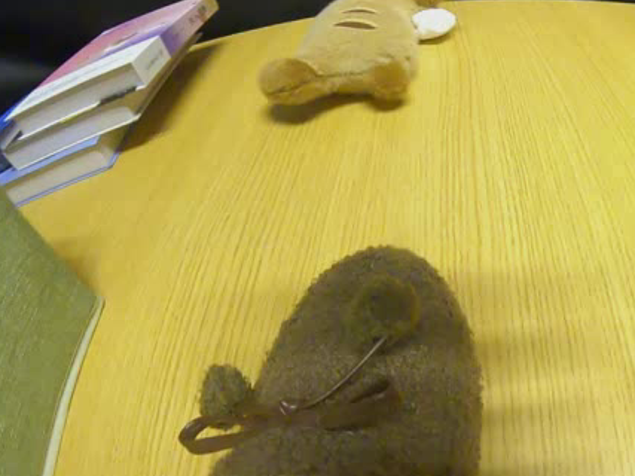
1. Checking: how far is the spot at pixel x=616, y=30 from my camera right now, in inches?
16.4 inches.
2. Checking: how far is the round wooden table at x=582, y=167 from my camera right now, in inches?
10.3 inches.
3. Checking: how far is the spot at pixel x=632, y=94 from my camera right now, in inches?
12.3 inches.
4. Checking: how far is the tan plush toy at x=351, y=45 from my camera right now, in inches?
13.8 inches.
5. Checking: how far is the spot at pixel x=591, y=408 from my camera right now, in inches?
6.1 inches.
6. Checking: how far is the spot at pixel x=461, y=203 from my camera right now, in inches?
10.5 inches.
